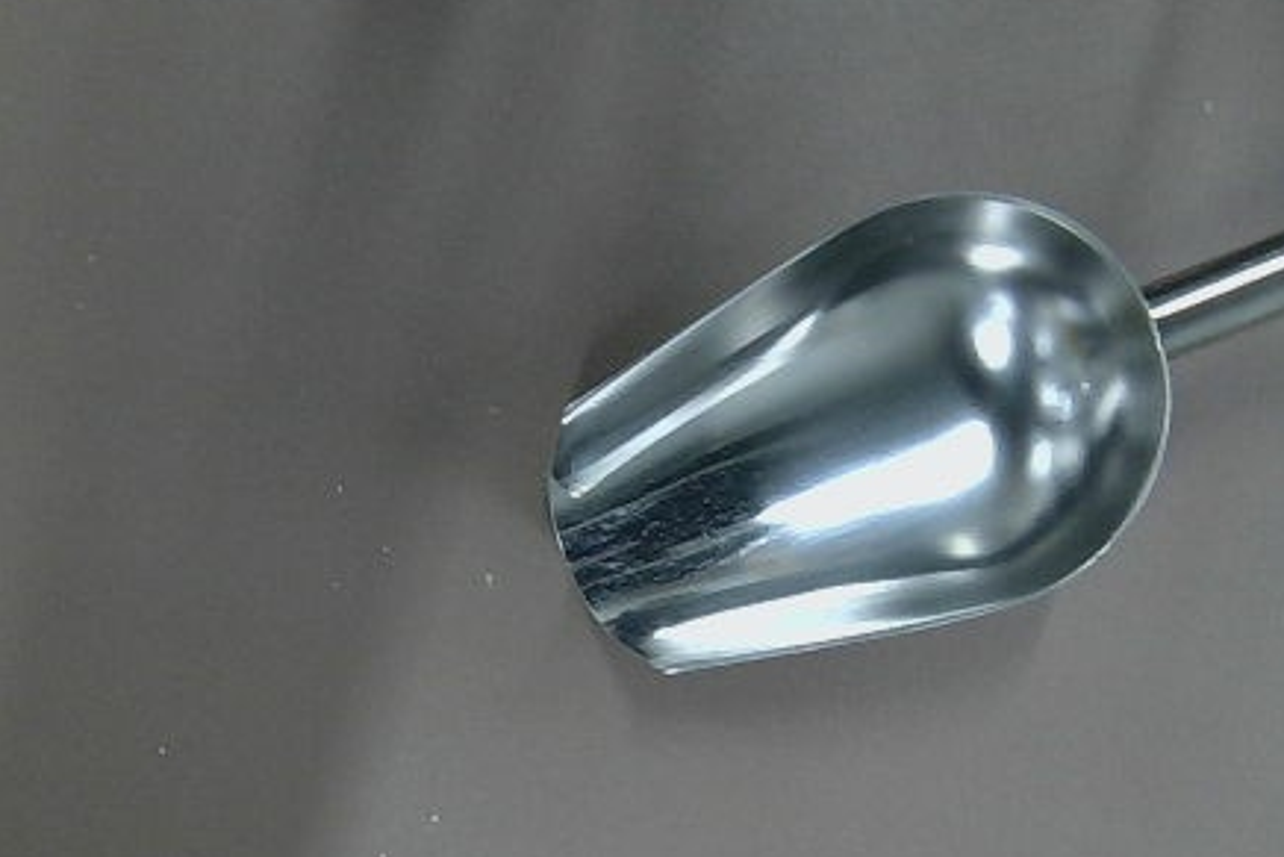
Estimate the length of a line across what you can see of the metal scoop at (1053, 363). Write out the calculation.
Real span: about 8.3 cm
Edges: (996, 199), (1115, 538)
Span in the image = sqrt((1115 - 996)^2 + (538 - 199)^2) = 359 px
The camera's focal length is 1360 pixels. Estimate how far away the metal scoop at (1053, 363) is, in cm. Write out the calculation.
Distance from the camera = focal length * real span / span in the image = 1360 * 8.3 / 359 = 31.4 cm
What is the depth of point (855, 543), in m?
0.33
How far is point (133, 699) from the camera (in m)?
0.34
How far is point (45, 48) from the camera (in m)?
0.34
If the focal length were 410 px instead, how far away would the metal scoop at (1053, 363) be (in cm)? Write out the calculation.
Distance from the camera = focal length * real span / span in the image = 410 * 8.3 / 359 = 9.5 cm
